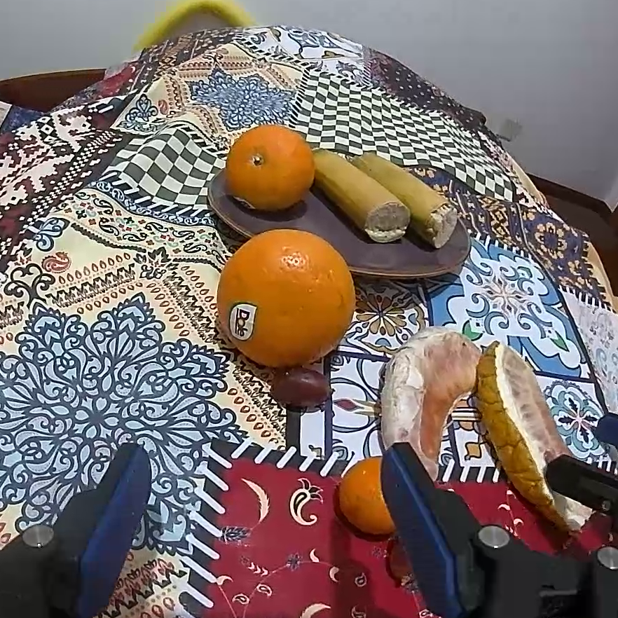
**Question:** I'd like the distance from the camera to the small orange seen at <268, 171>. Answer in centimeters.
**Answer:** The depth is 26.9 centimeters.

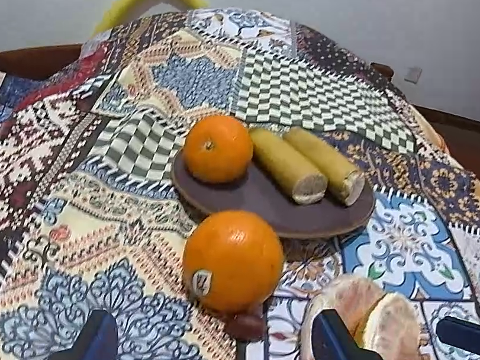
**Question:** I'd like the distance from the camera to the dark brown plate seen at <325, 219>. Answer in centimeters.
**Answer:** The depth is 30.9 centimeters.

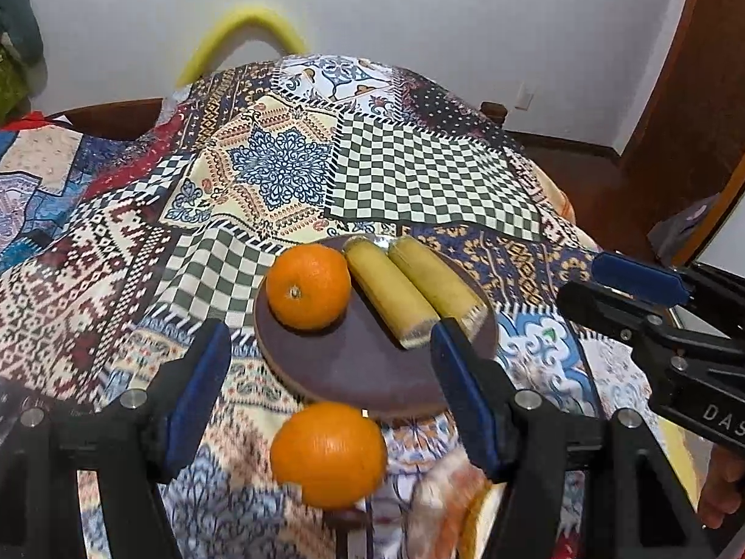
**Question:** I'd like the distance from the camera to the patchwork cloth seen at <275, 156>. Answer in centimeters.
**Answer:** The depth is 44.3 centimeters.

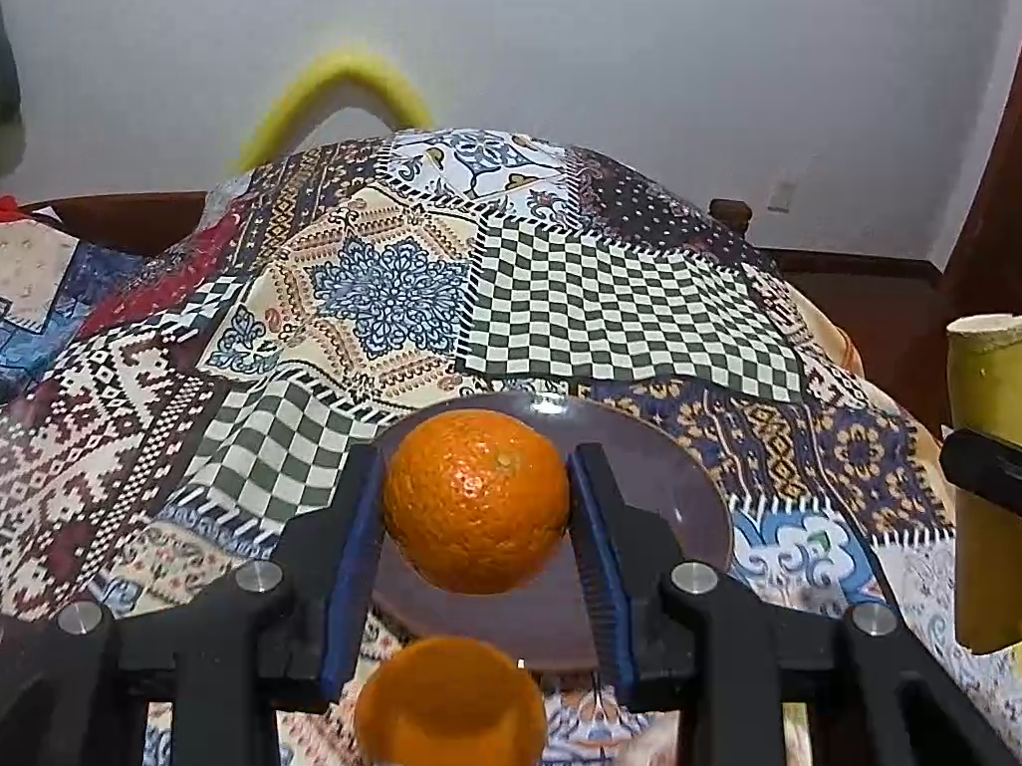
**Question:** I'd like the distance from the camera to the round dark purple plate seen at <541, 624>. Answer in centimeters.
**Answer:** The depth is 23.4 centimeters.

